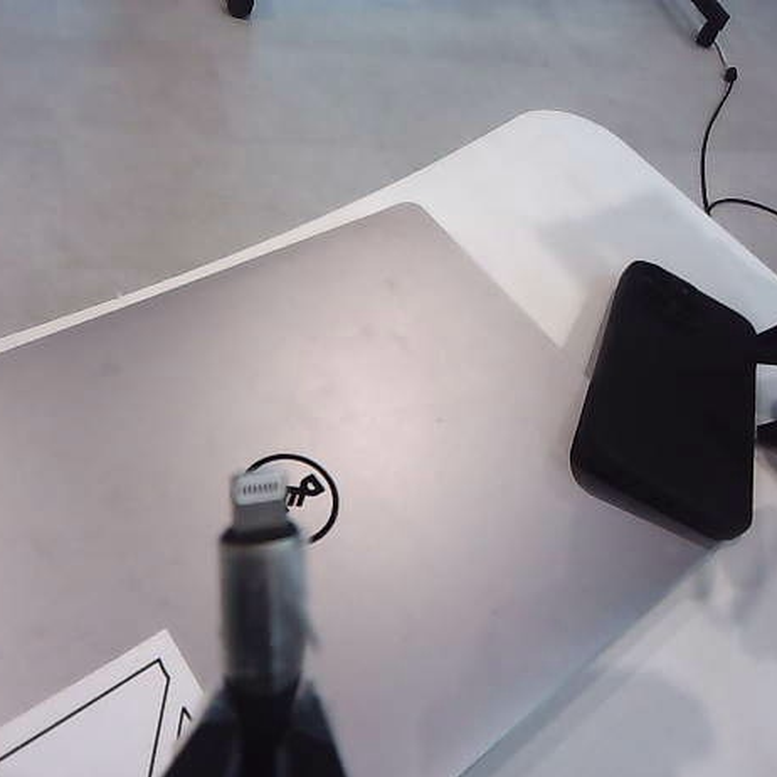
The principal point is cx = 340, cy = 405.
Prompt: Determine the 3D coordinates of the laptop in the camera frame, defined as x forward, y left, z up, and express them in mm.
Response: (270, 116, -40)

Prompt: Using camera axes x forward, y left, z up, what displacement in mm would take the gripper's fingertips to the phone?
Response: (250, -155, 23)

